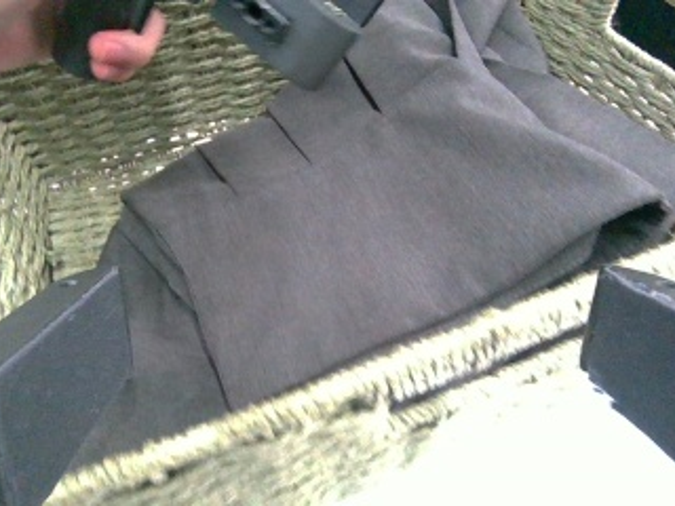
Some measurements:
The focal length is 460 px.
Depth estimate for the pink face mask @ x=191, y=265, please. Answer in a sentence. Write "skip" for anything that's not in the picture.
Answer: skip
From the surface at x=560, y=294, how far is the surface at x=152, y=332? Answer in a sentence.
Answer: The distance of the surface at x=560, y=294 from the surface at x=152, y=332 is about 167 millimetres.
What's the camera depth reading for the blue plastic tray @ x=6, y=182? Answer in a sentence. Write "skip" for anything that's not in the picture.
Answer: skip
